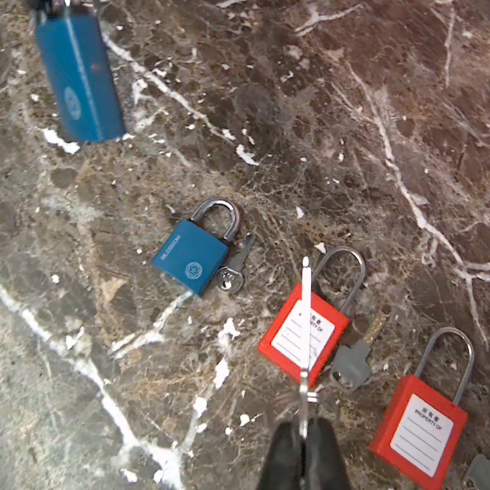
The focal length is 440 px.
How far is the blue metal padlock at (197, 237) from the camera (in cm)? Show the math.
Actual size ≈ 3.7 cm
Opposite edges: (178, 224), (225, 257)
Size in the image = √((225 − 178)² + (257 − 224)²) = 57 px
Distance = focal length × actual size ÷ size in the image = 440 × 3.7 ÷ 57 = 28.6 cm
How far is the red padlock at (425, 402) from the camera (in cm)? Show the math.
Actual size ≈ 4.3 cm
Opposite edges: (396, 389), (466, 421)
Size in the image = √((466 − 396)² + (421 − 389)²) = 77 px
Distance = focal length × actual size ÷ size in the image = 440 × 4.3 ÷ 77 = 24.6 cm
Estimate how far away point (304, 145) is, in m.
0.34
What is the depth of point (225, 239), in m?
0.29
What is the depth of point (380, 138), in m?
0.34
